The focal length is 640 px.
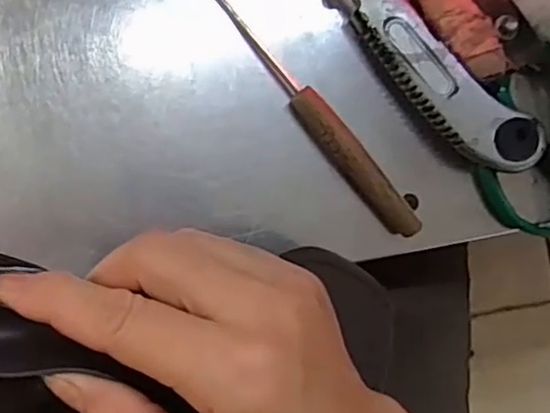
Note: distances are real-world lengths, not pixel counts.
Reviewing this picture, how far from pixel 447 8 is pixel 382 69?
46 millimetres

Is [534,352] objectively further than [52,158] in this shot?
Yes

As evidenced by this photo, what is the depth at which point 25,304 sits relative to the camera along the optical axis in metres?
0.198

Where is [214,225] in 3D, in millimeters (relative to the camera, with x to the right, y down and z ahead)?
(-35, 10, 359)

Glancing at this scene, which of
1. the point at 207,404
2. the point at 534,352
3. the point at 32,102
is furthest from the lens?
the point at 534,352

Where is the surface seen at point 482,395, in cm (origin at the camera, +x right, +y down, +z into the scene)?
(41.3, 38.1, 138.8)

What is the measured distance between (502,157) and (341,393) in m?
0.203

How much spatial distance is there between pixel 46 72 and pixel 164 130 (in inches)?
2.87

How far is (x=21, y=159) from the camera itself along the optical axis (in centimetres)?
33.7

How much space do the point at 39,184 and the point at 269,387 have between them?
211 mm

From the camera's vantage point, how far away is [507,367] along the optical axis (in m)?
1.360

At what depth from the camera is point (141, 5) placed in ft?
1.144

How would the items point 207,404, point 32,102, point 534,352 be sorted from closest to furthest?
1. point 207,404
2. point 32,102
3. point 534,352

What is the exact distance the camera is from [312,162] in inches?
14.40

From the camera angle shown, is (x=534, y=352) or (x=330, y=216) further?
(x=534, y=352)

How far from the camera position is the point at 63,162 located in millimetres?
343

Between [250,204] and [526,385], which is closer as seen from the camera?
[250,204]

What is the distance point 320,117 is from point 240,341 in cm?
19.5

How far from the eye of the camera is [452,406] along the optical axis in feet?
1.659

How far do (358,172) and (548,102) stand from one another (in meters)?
0.128

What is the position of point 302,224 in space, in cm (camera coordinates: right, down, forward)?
(1.4, 1.0, 36.4)

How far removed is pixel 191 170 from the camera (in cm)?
35.6

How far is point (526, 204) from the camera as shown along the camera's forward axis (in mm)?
405
